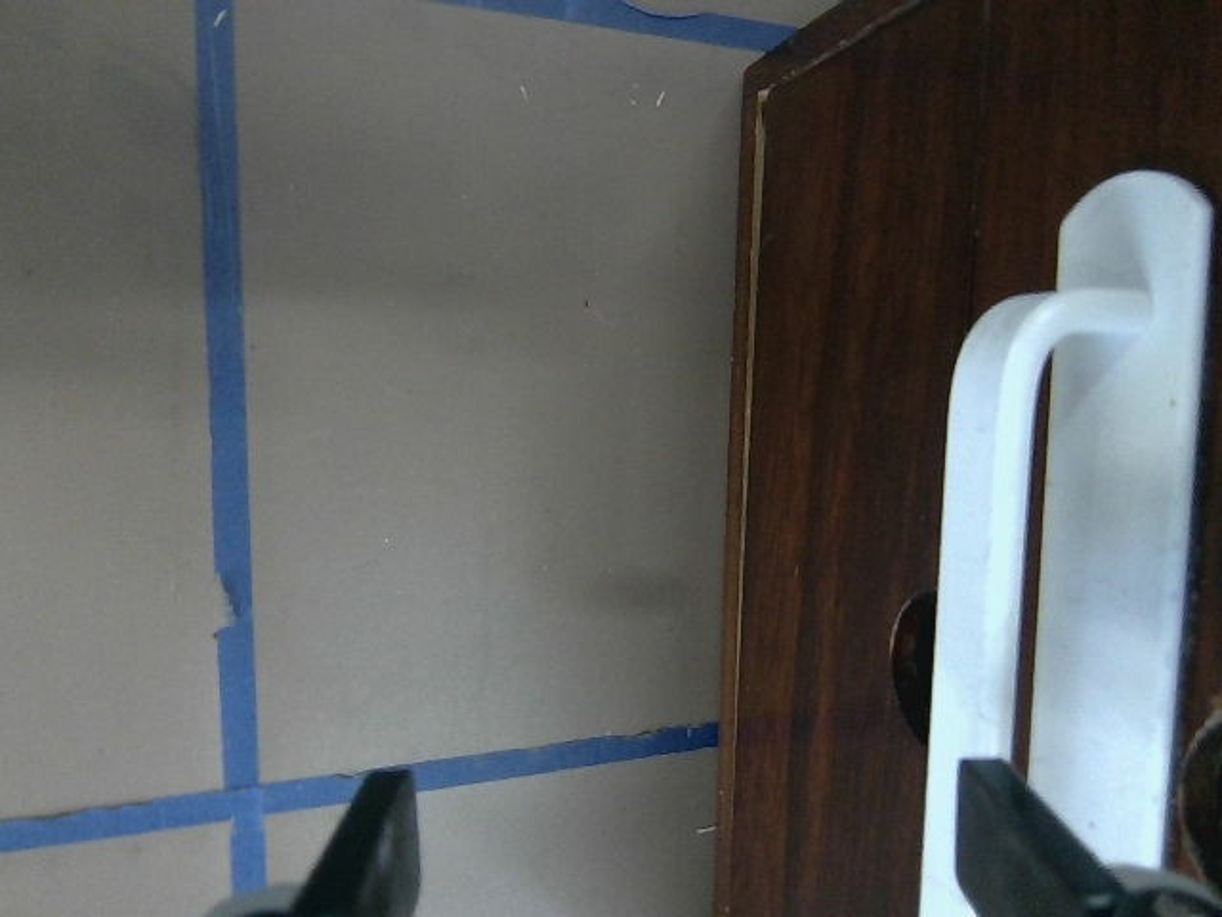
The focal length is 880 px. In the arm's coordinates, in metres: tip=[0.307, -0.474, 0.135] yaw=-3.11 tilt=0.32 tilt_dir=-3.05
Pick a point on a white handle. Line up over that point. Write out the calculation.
White handle: pixel (1121, 323)
Where the gripper would land: (518, 607)
Offset right in the picture ≈ 0.072 m
Offset up in the picture ≈ 0.081 m
Picture right, in the arm's axes = (cos(yaw), sin(yaw)) = (cos(-3.11), sin(-3.11)) = (-1.000, -0.032)
Picture up, in the arm's axes = (-sin(yaw), cos(yaw)) = (0.032, -1.000)
Move = offset right × picture right + offset up × picture up = 0.072 × (-1.000, -0.032) + 0.081 × (0.032, -1.000) = (-0.069, -0.083) m
New position = tip + move = (0.307, -0.474) + (-0.069, -0.083) = (0.238, -0.557) m
Distance to move = √((-0.069)² + (-0.083)²) = 0.108 m
Already lined up (within 0.02 m)? 0.108 ≥ 0.02, so no
